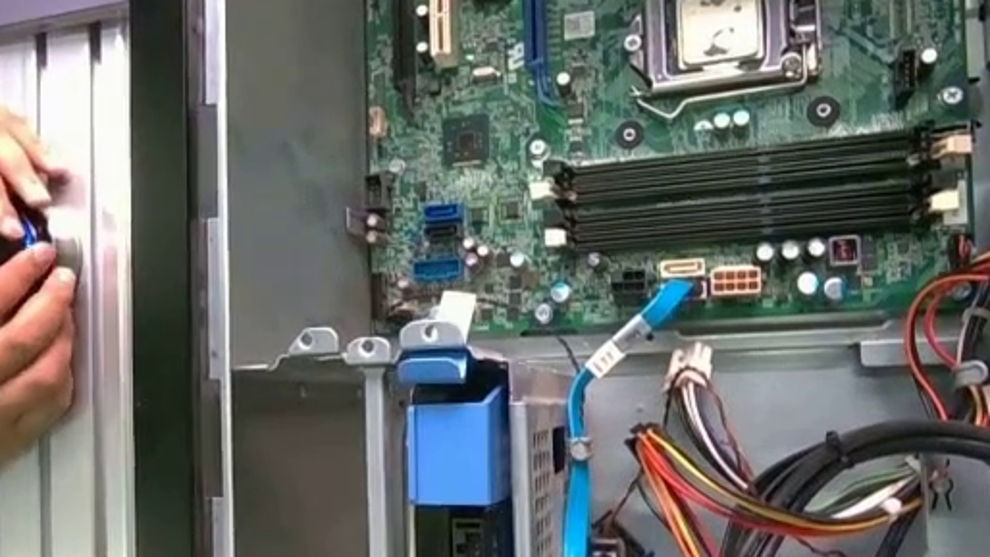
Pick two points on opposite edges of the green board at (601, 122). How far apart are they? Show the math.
Physical size ≈ 24.6 cm
Edges: (371, 125), (966, 118)
Apparent size = √((966 − 371)² + (125 − 118)²) = 595 px
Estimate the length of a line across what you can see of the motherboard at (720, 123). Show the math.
Physical size ≈ 24.6 cm
Edges: (368, 123), (967, 123)
Apparent size = 967 − 368 = 599 px
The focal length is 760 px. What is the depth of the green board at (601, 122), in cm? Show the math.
Distance from the camera = focal length × physical size / apparent size = 760 × 24.6 / 595 = 31.4 cm
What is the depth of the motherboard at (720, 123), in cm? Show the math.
Distance from the camera = focal length × physical size / apparent size = 760 × 24.6 / 599 = 31.2 cm
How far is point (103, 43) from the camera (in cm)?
44.0
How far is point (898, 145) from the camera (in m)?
0.291
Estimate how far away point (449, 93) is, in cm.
35.5
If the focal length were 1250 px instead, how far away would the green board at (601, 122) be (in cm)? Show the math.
Distance from the camera = focal length × physical size / apparent size = 1250 × 24.6 / 595 = 51.7 cm
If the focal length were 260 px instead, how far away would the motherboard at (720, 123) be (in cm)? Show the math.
Distance from the camera = focal length × physical size / apparent size = 260 × 24.6 / 599 = 10.7 cm
